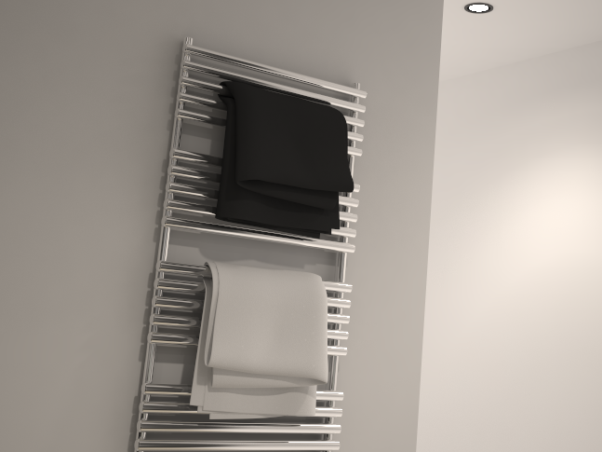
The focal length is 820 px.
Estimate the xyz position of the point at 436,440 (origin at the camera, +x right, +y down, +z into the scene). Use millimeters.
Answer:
(603, 949, 3818)

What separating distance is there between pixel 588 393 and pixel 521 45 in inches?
55.1

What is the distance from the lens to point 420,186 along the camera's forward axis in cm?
206

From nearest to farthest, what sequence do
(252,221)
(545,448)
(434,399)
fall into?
(252,221) < (545,448) < (434,399)

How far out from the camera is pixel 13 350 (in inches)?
59.6

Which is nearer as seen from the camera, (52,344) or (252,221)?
(52,344)

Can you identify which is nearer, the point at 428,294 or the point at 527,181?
the point at 527,181

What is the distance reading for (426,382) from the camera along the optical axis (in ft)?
12.9

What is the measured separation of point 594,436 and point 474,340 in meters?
0.68

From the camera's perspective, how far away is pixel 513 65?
3.68m

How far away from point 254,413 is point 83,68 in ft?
2.53

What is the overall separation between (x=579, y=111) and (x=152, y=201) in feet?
7.37

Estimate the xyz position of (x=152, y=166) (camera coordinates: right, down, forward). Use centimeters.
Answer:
(-30, -12, 167)

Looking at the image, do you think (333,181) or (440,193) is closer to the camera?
(333,181)

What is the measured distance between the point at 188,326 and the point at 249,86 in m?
0.51

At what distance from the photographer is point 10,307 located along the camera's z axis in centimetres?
151

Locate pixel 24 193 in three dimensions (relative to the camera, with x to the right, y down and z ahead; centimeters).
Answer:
(-52, -6, 153)

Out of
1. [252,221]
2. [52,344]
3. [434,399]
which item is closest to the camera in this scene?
[52,344]

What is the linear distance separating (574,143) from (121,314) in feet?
7.60

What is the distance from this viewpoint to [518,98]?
3.63 meters

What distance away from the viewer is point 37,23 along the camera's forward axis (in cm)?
155

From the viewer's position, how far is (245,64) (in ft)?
5.73

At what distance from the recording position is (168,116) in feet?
5.55
